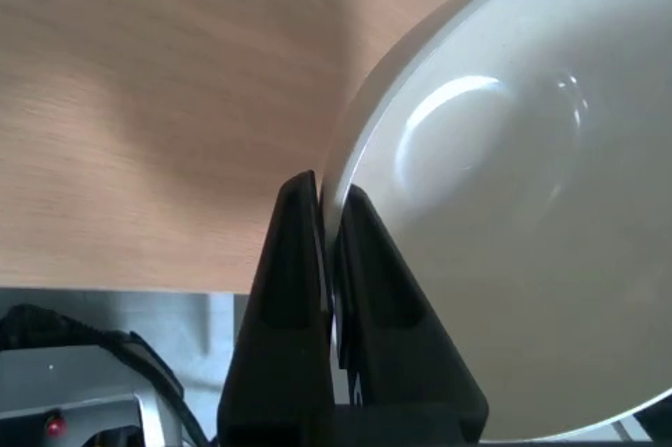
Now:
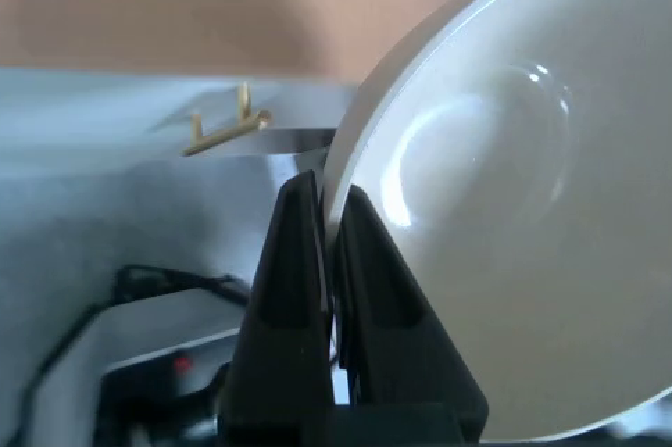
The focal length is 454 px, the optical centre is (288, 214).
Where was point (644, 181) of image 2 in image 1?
out of view
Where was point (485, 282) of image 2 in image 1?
out of view
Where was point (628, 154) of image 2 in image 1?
out of view
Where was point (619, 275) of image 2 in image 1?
out of view
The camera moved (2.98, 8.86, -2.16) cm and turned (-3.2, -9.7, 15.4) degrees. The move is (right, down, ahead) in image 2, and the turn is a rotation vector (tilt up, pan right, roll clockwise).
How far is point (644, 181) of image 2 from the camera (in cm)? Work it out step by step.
In image 1: out of view, so can't triangulate
Depth by eye: about 17.6 cm
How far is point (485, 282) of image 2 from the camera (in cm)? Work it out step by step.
In image 1: out of view, so can't triangulate
Depth by eye: about 19.5 cm
